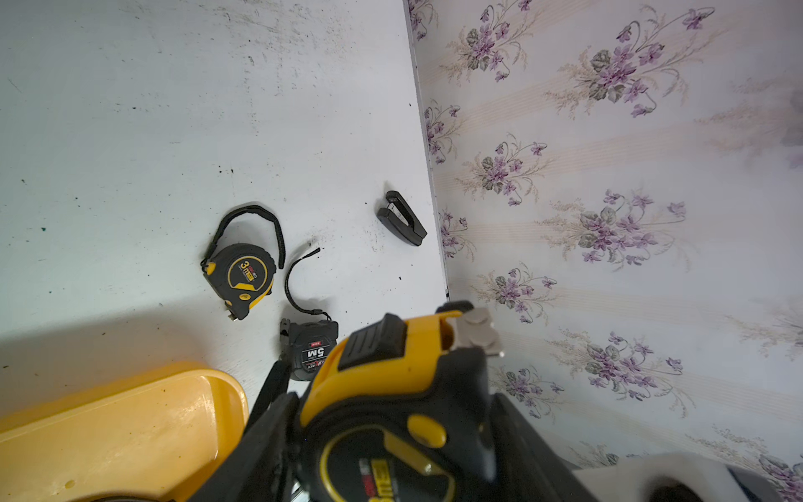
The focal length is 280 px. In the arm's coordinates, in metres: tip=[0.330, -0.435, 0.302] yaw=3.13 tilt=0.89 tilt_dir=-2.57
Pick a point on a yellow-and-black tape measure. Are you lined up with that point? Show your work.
Yellow-and-black tape measure: at (390, 374)
Going straight down, the gripper lands at: (397, 407)
Error right in the image ≈ -0.015 m
Error up in the image ≈ 0.020 m
Image right, in the arm's axes = (cos(yaw), sin(yaw)) = (cos(3.13), sin(3.13)) = (-1.000, 0.012)
Image up, in the arm's axes = (-sin(yaw), cos(yaw)) = (-0.012, -1.000)
Move = error right × image right + error up × image up = -0.015 × (-1.000, 0.012) + 0.020 × (-0.012, -1.000) = (0.015, -0.020) m
New position = tip + move = (0.330, -0.435) + (0.015, -0.020) = (0.345, -0.455) m
Distance to move = √(0.015² + (-0.020)²) = 0.025 m
Lined up (within 0.02 m)? 0.025 ≥ 0.02, so no
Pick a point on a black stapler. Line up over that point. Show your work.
Black stapler: at (402, 218)
Going straight down, the gripper lands at: (397, 407)
Error right in the image ≈ 0.293 m
Error up in the image ≈ 0.088 m
Image right, in the arm's axes = (cos(yaw), sin(yaw)) = (cos(3.13), sin(3.13)) = (-1.000, 0.012)
Image up, in the arm's axes = (-sin(yaw), cos(yaw)) = (-0.012, -1.000)
Move = error right × image right + error up × image up = 0.293 × (-1.000, 0.012) + 0.088 × (-0.012, -1.000) = (-0.294, -0.084) m
New position = tip + move = (0.330, -0.435) + (-0.294, -0.084) = (0.036, -0.519) m
Distance to move = √((-0.294)² + (-0.084)²) = 0.306 m
Lined up before moving (within 0.02 m)? 0.306 ≥ 0.02, so no
